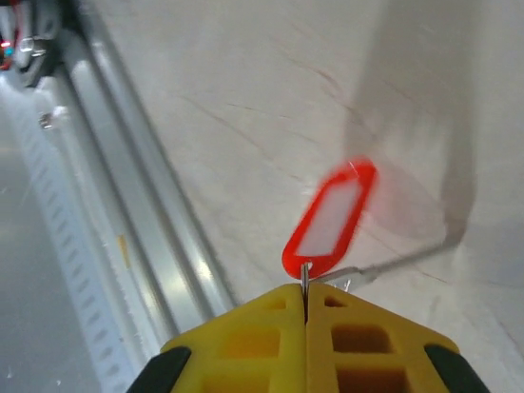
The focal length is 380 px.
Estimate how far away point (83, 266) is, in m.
0.240
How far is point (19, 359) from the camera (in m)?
0.295
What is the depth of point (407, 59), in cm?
12.2
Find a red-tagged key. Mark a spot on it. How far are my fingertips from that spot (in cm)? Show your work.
Where the fingertips would meet: at (305, 307), depth ≈ 9.3 cm
Red-tagged key: at (320, 241), depth ≈ 11.1 cm
Ahead = object depth − fingertip depth = 11.1 − 9.3 = 1.8 cm
Right of the fingertips ≈ 0.4 cm
Down from the fingertips ≈ -1.3 cm
Total distance = √(ahead² + right² + down²) = √(1.8² + 0.4² + (-1.3)²) = 2.3 cm
